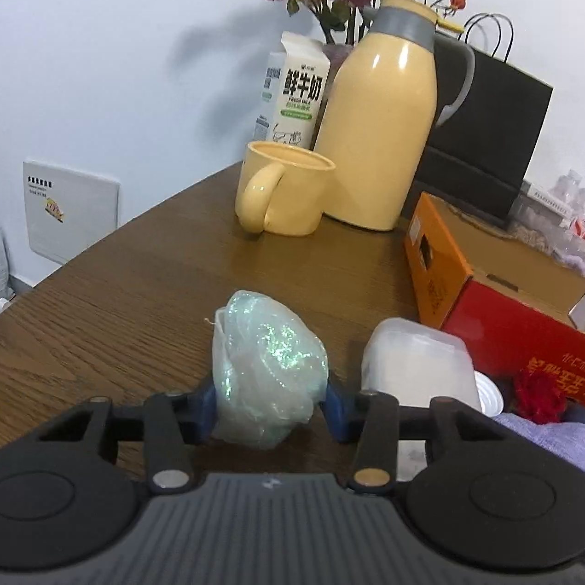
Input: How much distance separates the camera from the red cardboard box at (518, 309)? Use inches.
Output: 8in
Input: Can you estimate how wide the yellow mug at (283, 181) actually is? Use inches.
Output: 3in
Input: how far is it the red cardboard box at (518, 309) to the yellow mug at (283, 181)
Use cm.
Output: 23cm
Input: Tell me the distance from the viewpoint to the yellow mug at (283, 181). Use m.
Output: 0.31m
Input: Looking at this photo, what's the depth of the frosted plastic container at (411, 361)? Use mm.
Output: 165mm
